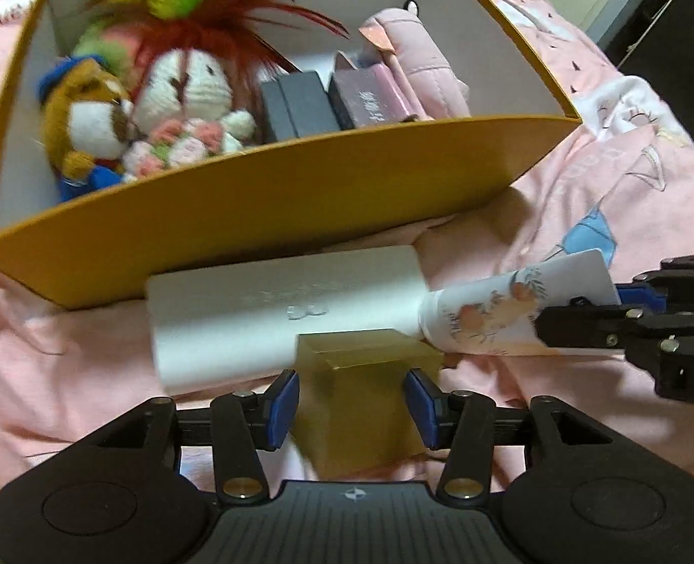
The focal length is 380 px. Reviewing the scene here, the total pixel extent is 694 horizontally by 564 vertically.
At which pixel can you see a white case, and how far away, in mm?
[261, 305], 186 mm

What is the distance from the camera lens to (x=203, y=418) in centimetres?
9.4

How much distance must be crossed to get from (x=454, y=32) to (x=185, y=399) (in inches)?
12.08

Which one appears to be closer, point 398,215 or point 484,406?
point 484,406

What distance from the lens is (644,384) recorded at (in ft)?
0.42

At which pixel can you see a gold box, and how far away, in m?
[362, 405], 0.149 m

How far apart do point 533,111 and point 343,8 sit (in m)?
0.20

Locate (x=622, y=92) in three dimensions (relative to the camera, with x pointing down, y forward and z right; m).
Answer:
(-0.221, 0.305, 0.315)

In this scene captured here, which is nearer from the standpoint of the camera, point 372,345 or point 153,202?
point 153,202

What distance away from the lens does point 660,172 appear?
179mm

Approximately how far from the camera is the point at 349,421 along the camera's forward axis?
14.9 cm

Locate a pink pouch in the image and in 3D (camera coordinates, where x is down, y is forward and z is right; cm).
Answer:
(418,63), at (-13.0, 19.4, 4.1)

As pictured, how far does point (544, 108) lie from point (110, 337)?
283 millimetres

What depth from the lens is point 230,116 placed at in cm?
18.2

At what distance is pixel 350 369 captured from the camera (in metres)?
0.14

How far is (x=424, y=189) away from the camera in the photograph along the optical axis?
0.20 metres

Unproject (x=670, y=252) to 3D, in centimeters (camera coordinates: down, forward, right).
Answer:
(-1.9, 16.3, 19.4)

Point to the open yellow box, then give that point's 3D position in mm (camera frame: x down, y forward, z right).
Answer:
(276, 204), at (-33, 155, -30)

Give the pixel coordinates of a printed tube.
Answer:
(498, 310)

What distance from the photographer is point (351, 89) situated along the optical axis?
16.9 centimetres

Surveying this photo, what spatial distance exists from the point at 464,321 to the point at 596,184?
14.1 centimetres

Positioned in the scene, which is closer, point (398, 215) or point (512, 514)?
point (512, 514)
